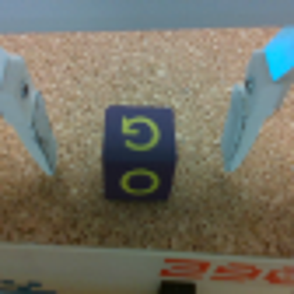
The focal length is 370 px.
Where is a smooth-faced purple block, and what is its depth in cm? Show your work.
Pixel: (138, 155)
Opposite edges: (138, 106), (138, 197)
Size in the image = 197 - 106 = 91 px
True size ~ 4.6 cm
Distance from the camera = focal length * true size / size in the image = 370 * 4.6 / 91 = 18.7 cm
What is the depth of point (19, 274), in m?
0.215
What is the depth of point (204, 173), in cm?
20.8
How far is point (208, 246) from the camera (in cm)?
18.2
